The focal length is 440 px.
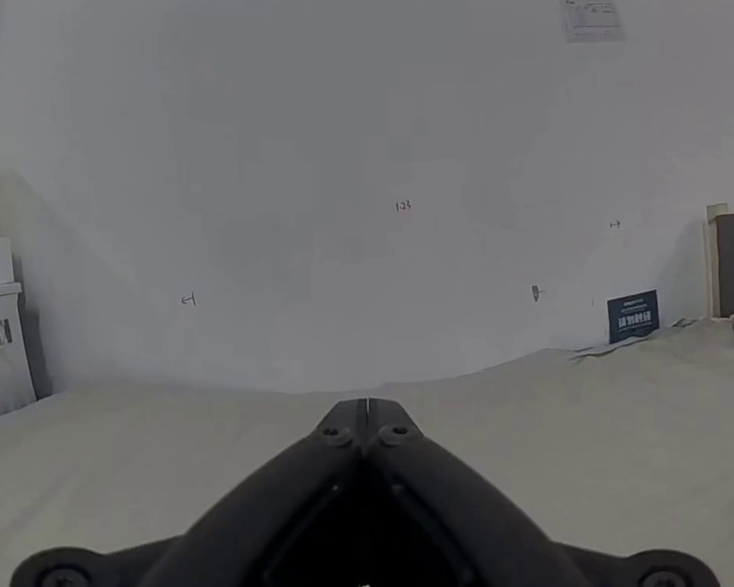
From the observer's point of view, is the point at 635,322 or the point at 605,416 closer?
the point at 605,416

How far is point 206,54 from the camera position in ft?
3.645

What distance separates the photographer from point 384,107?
3.644 ft

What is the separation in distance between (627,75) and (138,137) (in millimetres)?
1515

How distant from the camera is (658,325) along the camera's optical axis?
1.155m

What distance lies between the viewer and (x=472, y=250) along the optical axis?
1152mm

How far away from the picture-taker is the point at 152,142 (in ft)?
3.796

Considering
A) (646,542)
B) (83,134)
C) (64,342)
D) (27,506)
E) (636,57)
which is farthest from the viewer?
(64,342)

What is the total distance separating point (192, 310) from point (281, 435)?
1.763 ft

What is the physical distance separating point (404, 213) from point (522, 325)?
1.481 feet

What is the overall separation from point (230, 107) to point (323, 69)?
0.293m

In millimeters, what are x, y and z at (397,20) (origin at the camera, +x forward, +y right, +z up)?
(1071, 88, 767)

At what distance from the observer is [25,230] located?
122.4cm

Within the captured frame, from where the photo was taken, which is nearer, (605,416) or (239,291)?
(605,416)

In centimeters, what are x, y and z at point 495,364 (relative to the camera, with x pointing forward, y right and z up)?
(119.1, 35.5, -20.6)

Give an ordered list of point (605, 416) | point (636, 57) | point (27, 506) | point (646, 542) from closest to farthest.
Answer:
point (646, 542)
point (27, 506)
point (605, 416)
point (636, 57)

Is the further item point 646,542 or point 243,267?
point 243,267

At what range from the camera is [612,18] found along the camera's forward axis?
1031mm

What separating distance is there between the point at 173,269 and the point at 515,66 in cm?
115.3

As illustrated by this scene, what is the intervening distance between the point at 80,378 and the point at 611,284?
1695 millimetres

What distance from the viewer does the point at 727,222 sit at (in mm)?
956

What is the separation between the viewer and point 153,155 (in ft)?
3.814

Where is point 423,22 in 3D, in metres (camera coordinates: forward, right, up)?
(1.068, 0.165, 0.761)
